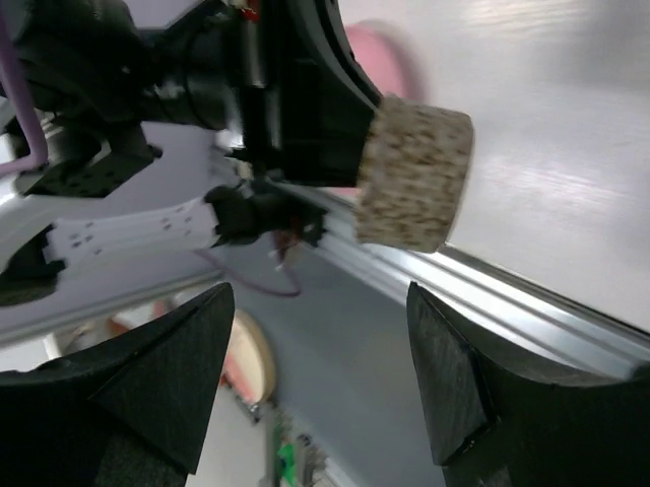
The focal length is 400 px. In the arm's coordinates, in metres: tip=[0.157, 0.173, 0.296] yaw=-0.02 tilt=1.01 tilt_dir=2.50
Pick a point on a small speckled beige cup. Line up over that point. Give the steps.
Small speckled beige cup: at (416, 157)
Going straight down, the gripper lands at: (423, 255)
Gap right in the image: about 0.001 m
Gap up in the image: about 0.045 m
Image right, in the arm's axes = (cos(yaw), sin(yaw)) = (cos(-0.02), sin(-0.02)) = (1.000, -0.020)
Image up, in the arm's axes = (-sin(yaw), cos(yaw)) = (0.020, 1.000)
Move = gap right * image right + gap up * image up = 0.001 * (1.000, -0.020) + 0.045 * (0.020, 1.000) = (0.002, 0.045) m
Target = tip + move = (0.157, 0.173) + (0.002, 0.045) = (0.159, 0.218) m
Length of the move = sqrt(0.002^2 + 0.045^2) = 0.045 m
Lined up before moving (within 0.02 m)? 0.045 >= 0.02, so no
